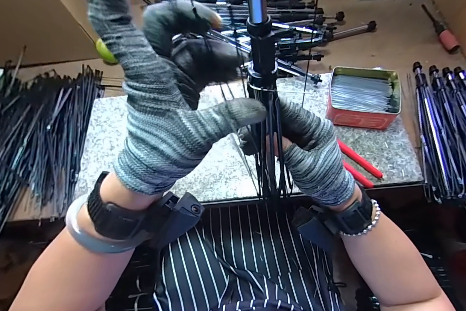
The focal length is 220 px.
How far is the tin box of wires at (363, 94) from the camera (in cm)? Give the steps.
Edge pixels: (327, 99), (401, 99)
Physical size parallel to the image plane ≈ 14.1 cm
Apparent size = 401 - 327 = 74 px
Distance = focal length × physical size / apparent size = 220 × 14.1 / 74 = 41.9 cm
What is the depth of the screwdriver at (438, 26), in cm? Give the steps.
Edge pixels: (423, 4), (455, 53)
Physical size parallel to the image plane ≈ 14.0 cm
Apparent size = √((455 - 423)² + (53 - 4)²) = 59 px
Distance = focal length × physical size / apparent size = 220 × 14.0 / 59 = 52.2 cm
